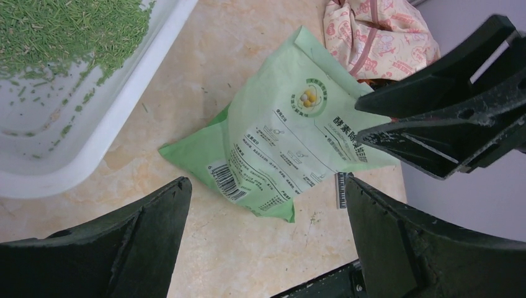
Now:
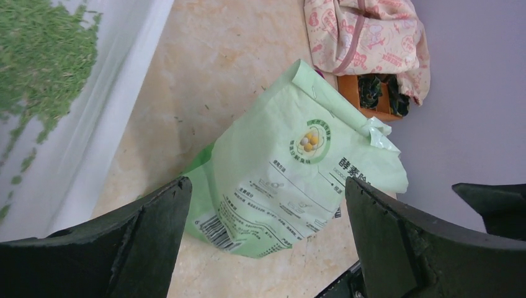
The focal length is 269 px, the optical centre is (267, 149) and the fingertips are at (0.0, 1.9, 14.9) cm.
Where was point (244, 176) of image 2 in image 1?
[251, 122]
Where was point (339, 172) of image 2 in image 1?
[333, 127]
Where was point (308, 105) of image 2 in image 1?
[308, 65]
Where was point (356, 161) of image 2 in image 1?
[349, 121]
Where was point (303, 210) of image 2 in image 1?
[300, 161]
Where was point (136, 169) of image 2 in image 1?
[166, 121]
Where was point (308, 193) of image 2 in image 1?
[305, 142]
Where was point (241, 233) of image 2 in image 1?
[246, 180]
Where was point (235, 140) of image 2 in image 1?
[247, 94]
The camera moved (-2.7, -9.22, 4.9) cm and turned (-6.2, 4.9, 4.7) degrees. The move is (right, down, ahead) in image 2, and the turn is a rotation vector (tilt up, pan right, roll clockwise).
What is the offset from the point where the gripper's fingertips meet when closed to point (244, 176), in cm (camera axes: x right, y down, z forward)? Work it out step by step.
Match in image 1: (251, 122)
Lens distortion: small
With the camera's turn undone = (251, 122) rotated by (6.2, -4.9, -4.7) degrees = (224, 94)
Parallax in y = 94 - 176 = -82 px
Pixels from centre = 94 - 149 = -55 px
Depth = (focal length * move down - pixels from centre * move ahead) / parallax = (269 * (-9.22) - (-55) * 4.9) / (-82) = (-2480.18 - (-269.5)) / (-82) = -2210.68 / (-82) = 27.0 cm
Right of the camera = (x - centre x) * depth / focal length = (244 - 267) * 27.0 / 269 = -2.3 cm
Down from the camera = (y - centre y) * depth / focal length = (176 - 149) * 27.0 / 269 = 2.7 cm
From the fingertips = (right, down, depth) - fingertips = (-2.3, 2.7, 27.0) - (0.0, 1.9, 14.9) = (-2.3, 0.8, 12.1) cm
Between the fingers? no
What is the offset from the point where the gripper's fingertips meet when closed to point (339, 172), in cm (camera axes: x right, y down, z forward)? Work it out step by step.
Match in image 1: (333, 127)
Lens distortion: small
With the camera's turn undone = (333, 127) rotated by (6.2, -4.9, -4.7) degrees = (307, 94)
Parallax in y = 94 - 172 = -78 px
Pixels from centre = 94 - 149 = -55 px
Depth = (focal length * move down - pixels from centre * move ahead) / parallax = (269 * (-9.22) - (-55) * 4.9) / (-78) = (-2480.18 - (-269.5)) / (-78) = -2210.68 / (-78) = 28.3 cm
Right of the camera = (x - centre x) * depth / focal length = (339 - 267) * 28.3 / 269 = 7.6 cm
Down from the camera = (y - centre y) * depth / focal length = (172 - 149) * 28.3 / 269 = 2.4 cm
From the fingertips = (right, down, depth) - fingertips = (7.6, 2.4, 28.3) - (0.0, 1.9, 14.9) = (7.6, 0.5, 13.4) cm
Between the fingers? no
